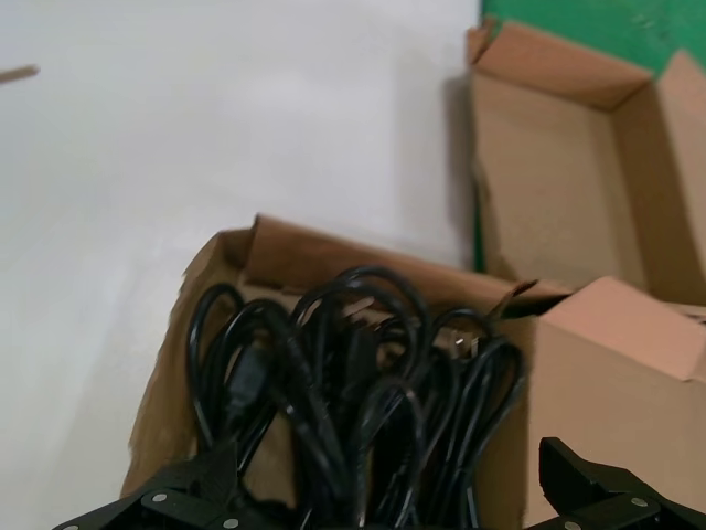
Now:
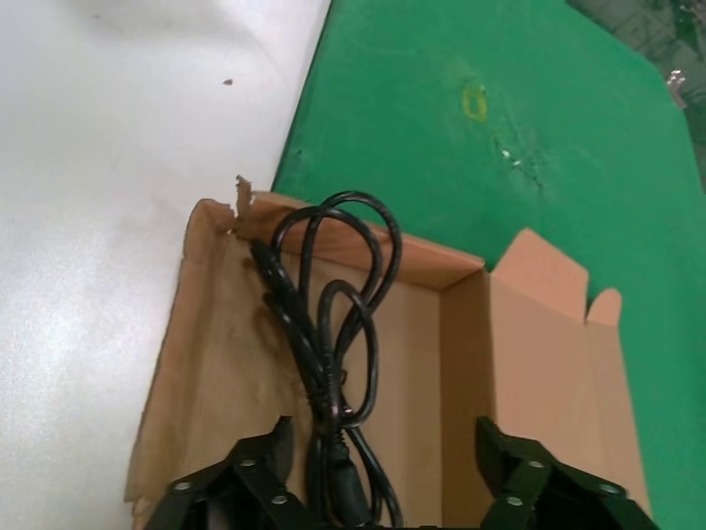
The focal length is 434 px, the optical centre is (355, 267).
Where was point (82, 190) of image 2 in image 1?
[373, 46]
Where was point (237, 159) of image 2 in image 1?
[454, 26]
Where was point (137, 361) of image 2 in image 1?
[432, 144]
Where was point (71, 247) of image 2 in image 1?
[377, 79]
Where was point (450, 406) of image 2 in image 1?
[635, 183]
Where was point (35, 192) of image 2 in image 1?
[349, 47]
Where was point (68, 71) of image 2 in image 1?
out of view
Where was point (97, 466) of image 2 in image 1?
[428, 200]
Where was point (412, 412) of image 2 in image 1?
[606, 188]
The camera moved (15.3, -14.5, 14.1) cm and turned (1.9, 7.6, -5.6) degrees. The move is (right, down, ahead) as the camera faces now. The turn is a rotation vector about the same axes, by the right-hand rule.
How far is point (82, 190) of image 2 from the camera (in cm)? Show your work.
Match in image 1: (373, 46)
Lens distortion: small
With the camera's turn undone = (373, 46) rotated by (-1.9, -7.6, 5.6) degrees = (336, 64)
Shift in x = 336 - 82 = 254 px
Pixels from centre = 336 - 355 = -19 px
Depth = (focal length × move right - pixels from centre × move ahead) / shift = (434 × 15.3 - (-19) × 14.1) / 254 = (6640.2 - (-267.9)) / 254 = 6908.1 / 254 = 27.2 cm
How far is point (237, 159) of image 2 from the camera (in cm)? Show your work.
Match in image 1: (454, 26)
Lens distortion: small
With the camera's turn undone = (454, 26) rotated by (-1.9, -7.6, 5.6) degrees = (415, 58)
Shift in x = 415 - 237 = 178 px
Pixels from centre = 415 - 355 = 60 px
Depth = (focal length × move right - pixels from centre × move ahead) / shift = (434 × 15.3 - 60 × 14.1) / 178 = (6640.2 - 846) / 178 = 5794.2 / 178 = 32.6 cm
